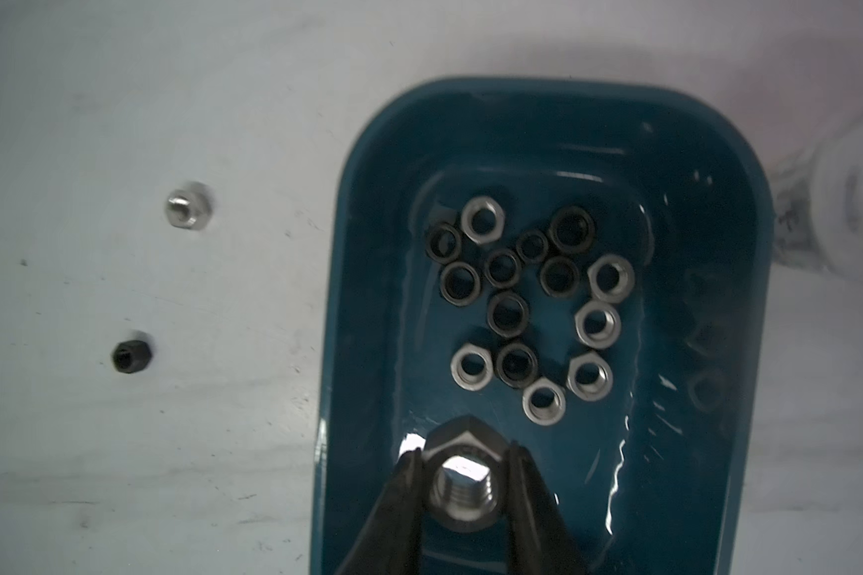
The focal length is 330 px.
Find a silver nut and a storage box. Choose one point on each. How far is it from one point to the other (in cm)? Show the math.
Silver nut: at (462, 489), depth ≈ 9.6 cm
Storage box: at (361, 185), depth ≈ 14.3 cm
Offset across the image ≈ 10.3 cm
Depth offset = 14.3 − 9.6 = 4.7 cm
Straight-line distance = √(offset across the image² + depth offset²) = √(10.3² + 4.7²) = 11.3 cm
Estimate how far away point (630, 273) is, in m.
0.17
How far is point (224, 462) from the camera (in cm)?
21.4
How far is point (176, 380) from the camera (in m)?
0.21
